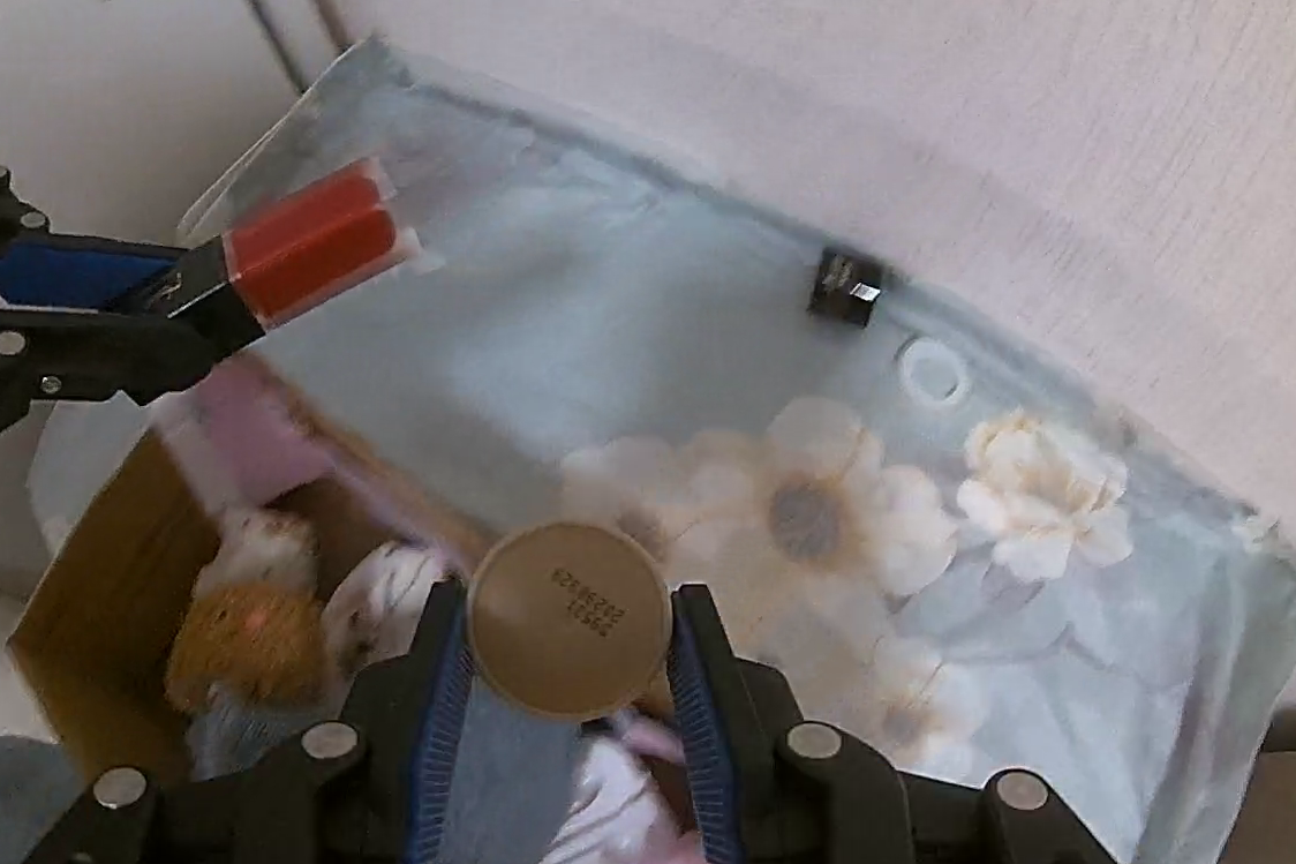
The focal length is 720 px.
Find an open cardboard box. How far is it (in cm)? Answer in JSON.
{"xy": [102, 561], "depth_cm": 26.1}
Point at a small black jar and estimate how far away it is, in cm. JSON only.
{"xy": [846, 286], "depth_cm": 32.3}
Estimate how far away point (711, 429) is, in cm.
32.8
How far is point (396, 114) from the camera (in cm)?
45.3
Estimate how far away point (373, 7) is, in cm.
41.0
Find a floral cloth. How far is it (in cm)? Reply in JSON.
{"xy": [679, 353], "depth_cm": 34.7}
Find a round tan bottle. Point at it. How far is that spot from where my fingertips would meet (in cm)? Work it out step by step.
Where the fingertips would meet: at (561, 601), depth ≈ 12.9 cm
Round tan bottle: at (570, 618), depth ≈ 12.1 cm
Forward = object depth - fingertip depth = 12.1 - 12.9 = -0.8 cm
Right of the fingertips ≈ 0.1 cm
Down from the fingertips ≈ 0.1 cm
Total distance = sqrt(forward^2 + right^2 + down^2) = sqrt((-0.8)^2 + 0.1^2 + 0.1^2) = 0.8 cm
